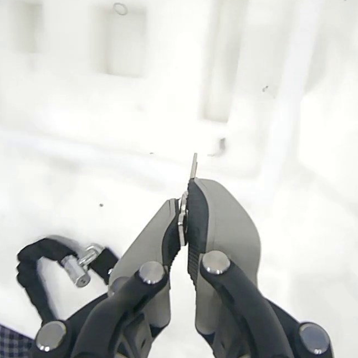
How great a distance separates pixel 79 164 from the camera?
0.301 meters

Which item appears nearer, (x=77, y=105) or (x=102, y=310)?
(x=102, y=310)

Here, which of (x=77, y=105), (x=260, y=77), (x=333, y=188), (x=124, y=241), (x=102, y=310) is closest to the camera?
(x=102, y=310)

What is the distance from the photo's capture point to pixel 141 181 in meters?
0.280

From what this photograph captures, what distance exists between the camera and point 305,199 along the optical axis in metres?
0.227

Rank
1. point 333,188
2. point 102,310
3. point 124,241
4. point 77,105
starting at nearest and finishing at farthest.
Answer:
point 102,310, point 333,188, point 77,105, point 124,241

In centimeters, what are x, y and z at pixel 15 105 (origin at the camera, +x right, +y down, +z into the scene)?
(-15.9, -7.1, 26.1)

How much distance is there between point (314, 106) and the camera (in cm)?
20.2

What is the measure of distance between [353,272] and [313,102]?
15.9 centimetres

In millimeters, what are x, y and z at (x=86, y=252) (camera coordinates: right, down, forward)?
(-117, 91, 324)

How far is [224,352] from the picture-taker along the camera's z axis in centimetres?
7.8

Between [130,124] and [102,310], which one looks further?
[130,124]

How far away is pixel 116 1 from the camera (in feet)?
0.678

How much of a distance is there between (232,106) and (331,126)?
3.21 inches

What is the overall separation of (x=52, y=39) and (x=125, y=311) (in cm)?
24.4

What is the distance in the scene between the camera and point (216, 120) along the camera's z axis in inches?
8.07

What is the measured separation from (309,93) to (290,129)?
4.3 cm

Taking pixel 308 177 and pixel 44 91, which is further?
pixel 44 91

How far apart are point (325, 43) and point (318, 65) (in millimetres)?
15

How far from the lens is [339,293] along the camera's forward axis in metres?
0.237

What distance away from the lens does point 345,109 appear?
195 mm

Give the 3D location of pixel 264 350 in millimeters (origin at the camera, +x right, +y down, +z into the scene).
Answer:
(20, 41, 59)

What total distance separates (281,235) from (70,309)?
331 millimetres
